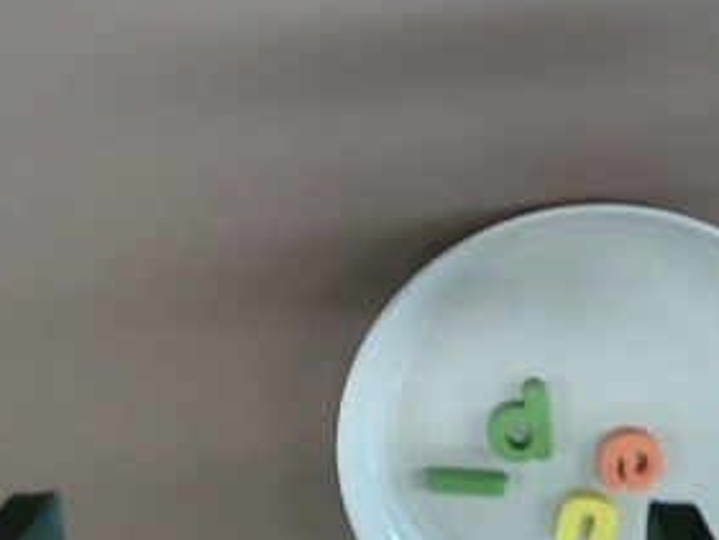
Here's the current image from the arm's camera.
measured depth of the surface at (671,346): 39 centimetres
camera range to the letters seen at (536,420): 40 centimetres
distance from camera to the surface at (351,200): 39 centimetres
